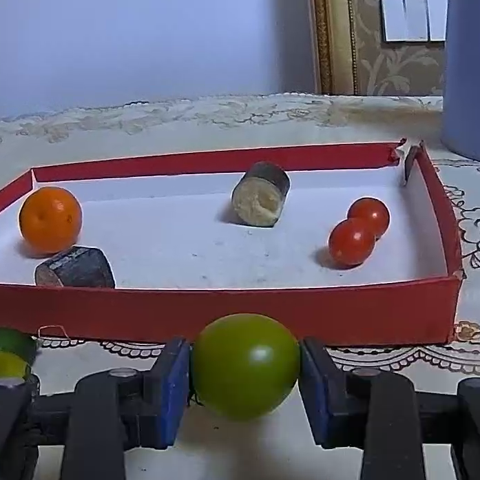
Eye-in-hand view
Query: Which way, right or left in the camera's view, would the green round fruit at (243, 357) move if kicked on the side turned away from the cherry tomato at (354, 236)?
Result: Right
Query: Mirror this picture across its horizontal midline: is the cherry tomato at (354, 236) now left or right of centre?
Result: Right
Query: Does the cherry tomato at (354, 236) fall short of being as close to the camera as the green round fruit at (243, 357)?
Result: Yes
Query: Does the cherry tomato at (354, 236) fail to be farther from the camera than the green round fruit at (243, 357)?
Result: No
